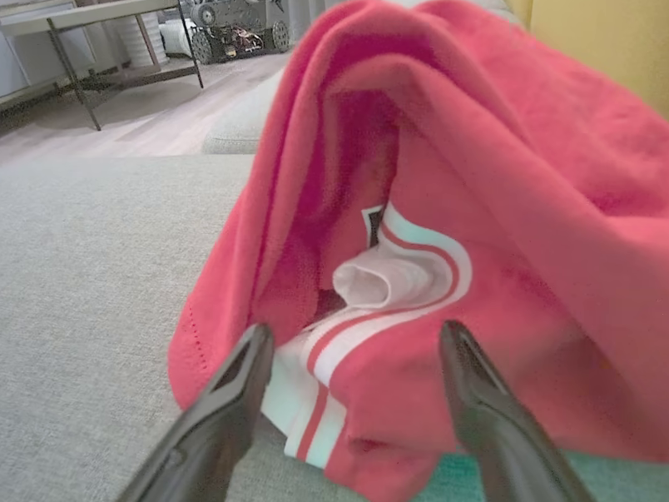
Q1. Guess how far pixel (629,35) is from the lens. (Unit: mm)
A1. around 487 mm

Q2. Next, the distance between pixel (629,35) and pixel (436,288). (Unit: mm)
A2. around 545 mm

Q3. What distance is there between pixel (458,295) and pixel (620,245) in mm?
A3. around 44 mm

Q4. Pixel (620,245) vs pixel (458,295): is the first one farther from the camera? Write 1 for yes and 0 for no.
A4. 0

Q5. Which is nearer to us in this shot, pixel (392,352) or pixel (247,50)?
A5. pixel (392,352)

